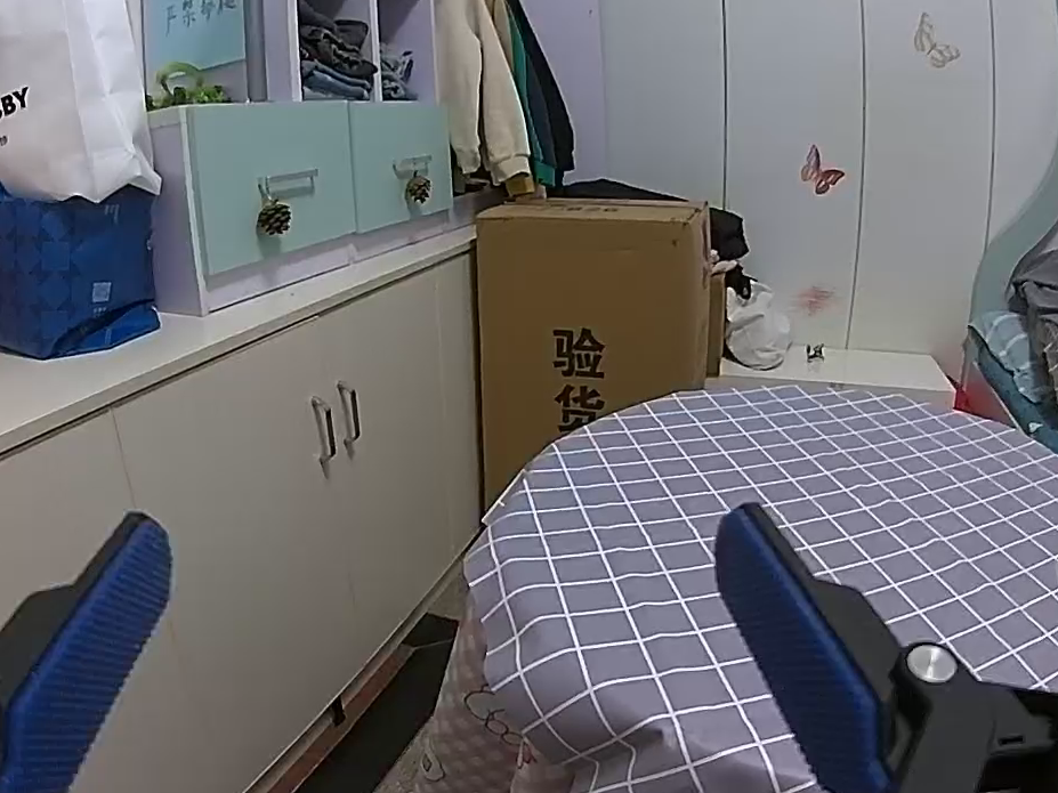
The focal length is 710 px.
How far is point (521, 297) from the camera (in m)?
1.395
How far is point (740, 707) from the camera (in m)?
0.314
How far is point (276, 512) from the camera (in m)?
0.950
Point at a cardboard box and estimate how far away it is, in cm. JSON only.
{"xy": [589, 293], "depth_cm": 133.4}
